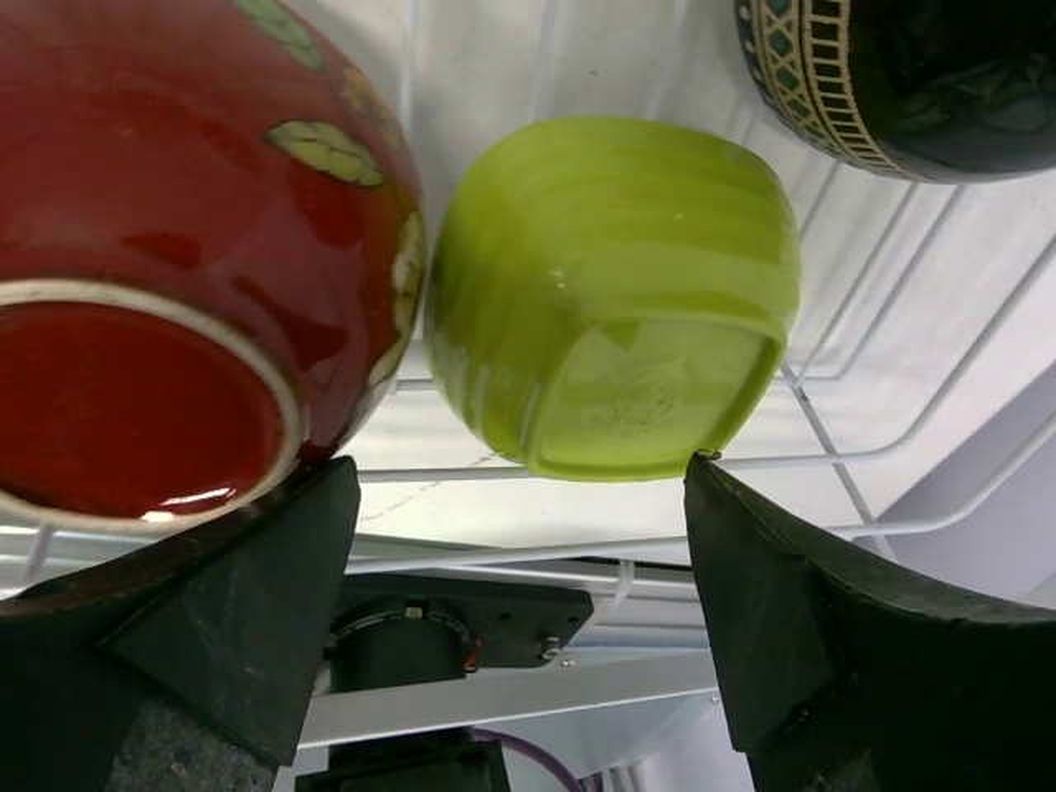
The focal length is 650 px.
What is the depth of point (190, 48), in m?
0.104
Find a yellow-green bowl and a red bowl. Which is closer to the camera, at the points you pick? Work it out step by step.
Yellow-green bowl: pixel (614, 292), depth: about 14.1 cm
Red bowl: pixel (215, 238), depth: about 9.7 cm
Depths: 9.7 < 14.1
Closer: red bowl
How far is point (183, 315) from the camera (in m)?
0.095
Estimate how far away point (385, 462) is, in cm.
25.3
